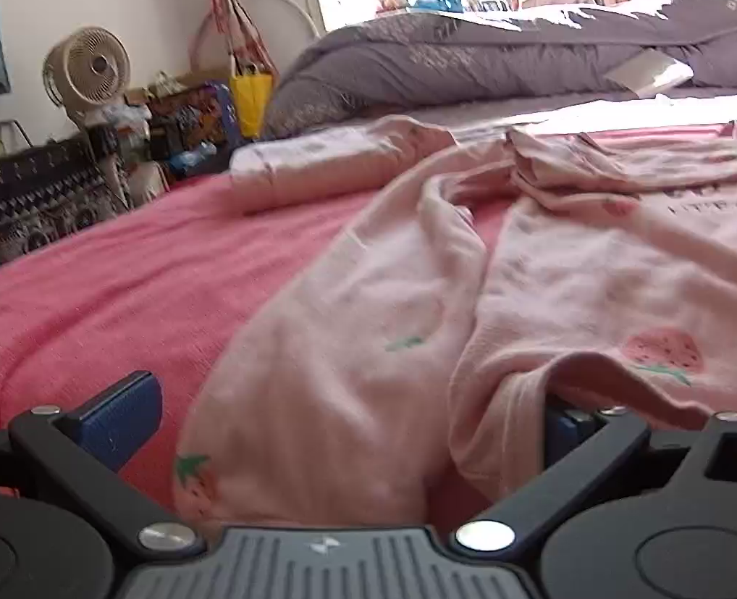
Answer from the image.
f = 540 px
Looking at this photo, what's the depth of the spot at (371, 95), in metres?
1.17
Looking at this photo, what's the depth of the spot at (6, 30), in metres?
1.41
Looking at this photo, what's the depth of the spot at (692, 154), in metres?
0.38
